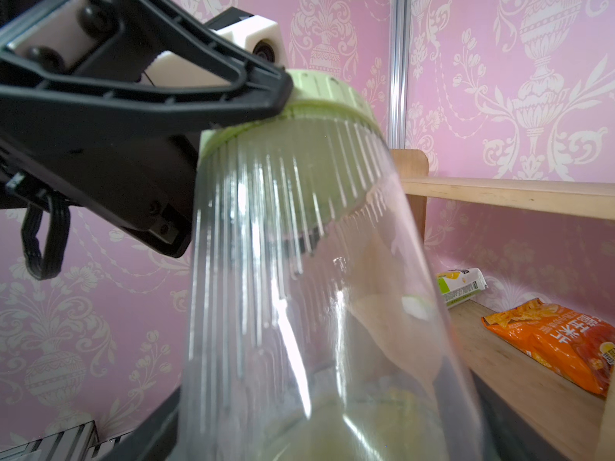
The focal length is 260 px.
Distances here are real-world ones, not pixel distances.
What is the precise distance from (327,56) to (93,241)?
1.949 ft

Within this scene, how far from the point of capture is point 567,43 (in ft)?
1.163

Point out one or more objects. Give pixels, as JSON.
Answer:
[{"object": "wide ribbed clear jar", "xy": [297, 279]}]

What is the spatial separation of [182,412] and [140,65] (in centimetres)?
10.8

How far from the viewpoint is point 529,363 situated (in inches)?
12.35

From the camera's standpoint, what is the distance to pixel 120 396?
0.566 m

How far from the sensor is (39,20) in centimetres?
7.9

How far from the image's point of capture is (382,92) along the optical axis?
0.666m

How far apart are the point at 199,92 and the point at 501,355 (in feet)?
1.418

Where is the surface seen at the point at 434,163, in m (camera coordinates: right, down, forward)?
(0.311, -0.152, 0.602)

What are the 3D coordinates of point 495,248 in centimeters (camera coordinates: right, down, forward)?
(37.7, 3.3, 48.7)

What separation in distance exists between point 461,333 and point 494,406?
38.0cm

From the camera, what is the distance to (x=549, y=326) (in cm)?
30.4

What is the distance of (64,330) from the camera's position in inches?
20.12

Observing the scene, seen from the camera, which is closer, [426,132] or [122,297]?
[122,297]

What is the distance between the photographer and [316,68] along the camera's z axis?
1.938 feet

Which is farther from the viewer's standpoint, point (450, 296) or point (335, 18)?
point (335, 18)

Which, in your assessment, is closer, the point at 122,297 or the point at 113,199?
the point at 113,199
